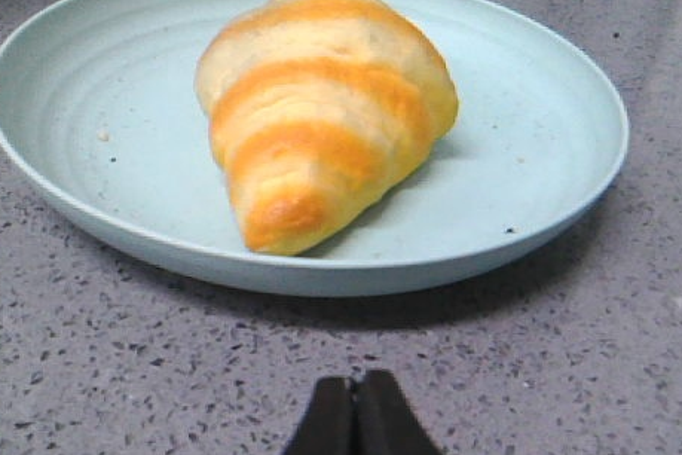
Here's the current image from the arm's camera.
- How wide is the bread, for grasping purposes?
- 77 mm
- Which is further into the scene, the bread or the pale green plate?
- the pale green plate
